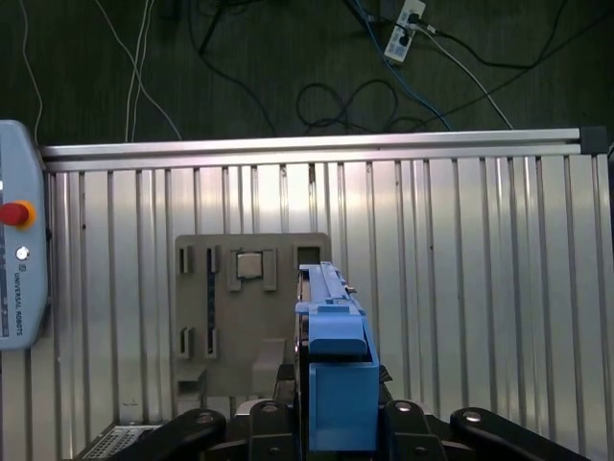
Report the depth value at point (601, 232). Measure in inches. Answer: Roughly 20.9 in from the viewpoint.
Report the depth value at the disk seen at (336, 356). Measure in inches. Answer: Roughly 4.6 in from the viewpoint.
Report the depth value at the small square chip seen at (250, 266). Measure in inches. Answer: Roughly 19.9 in from the viewpoint.
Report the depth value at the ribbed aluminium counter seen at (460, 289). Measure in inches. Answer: Roughly 20.7 in from the viewpoint.
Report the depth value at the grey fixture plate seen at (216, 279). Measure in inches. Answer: Roughly 20.2 in from the viewpoint.
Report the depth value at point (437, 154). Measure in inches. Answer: Roughly 20.8 in from the viewpoint.
